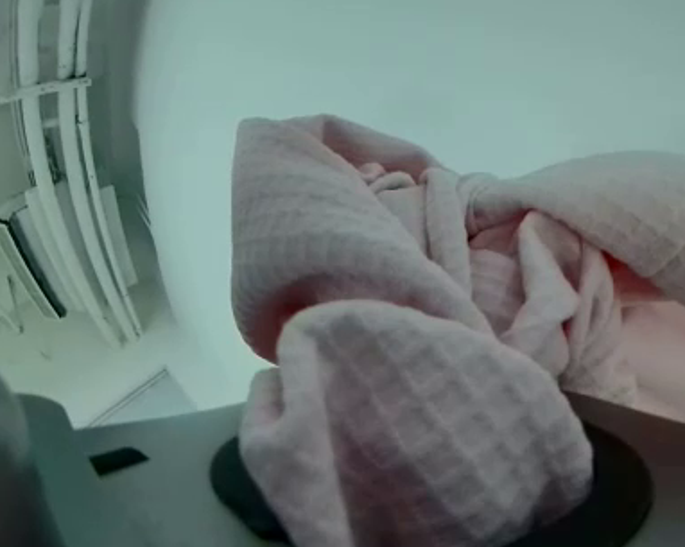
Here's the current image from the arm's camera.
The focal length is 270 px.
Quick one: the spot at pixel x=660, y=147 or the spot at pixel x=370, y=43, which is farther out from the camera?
the spot at pixel x=370, y=43

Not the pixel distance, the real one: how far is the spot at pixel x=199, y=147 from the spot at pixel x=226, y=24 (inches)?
about 14.5 inches

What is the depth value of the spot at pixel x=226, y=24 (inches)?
about 20.1 inches

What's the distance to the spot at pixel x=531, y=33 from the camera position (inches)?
about 7.6 inches

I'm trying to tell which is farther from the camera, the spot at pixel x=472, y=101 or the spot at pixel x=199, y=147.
the spot at pixel x=199, y=147

